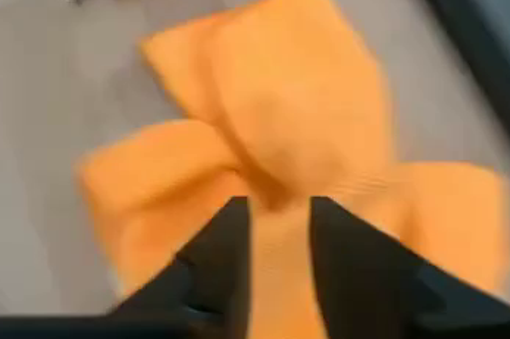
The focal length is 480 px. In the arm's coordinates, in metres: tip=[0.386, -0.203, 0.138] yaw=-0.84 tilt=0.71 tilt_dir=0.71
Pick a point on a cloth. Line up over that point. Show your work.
Cloth: pixel (266, 66)
Where the gripper would land: (265, 246)
Gap right in the image: about 0.006 m
Gap up in the image: about 0.098 m
Image right, in the arm's axes = (cos(yaw), sin(yaw)) = (cos(-0.84), sin(-0.84)) = (0.667, -0.745)
Image up, in the arm's axes = (-sin(yaw), cos(yaw)) = (0.745, 0.667)
Move = gap right * image right + gap up * image up = 0.006 * (0.667, -0.745) + 0.098 * (0.745, 0.667) = (0.077, 0.061) m
New position = tip + move = (0.386, -0.203) + (0.077, 0.061) = (0.463, -0.142) m
Length of the move = sqrt(0.077^2 + 0.061^2) = 0.098 m
Lined up to begin with (within 0.02 m)? 0.098 >= 0.02, so no
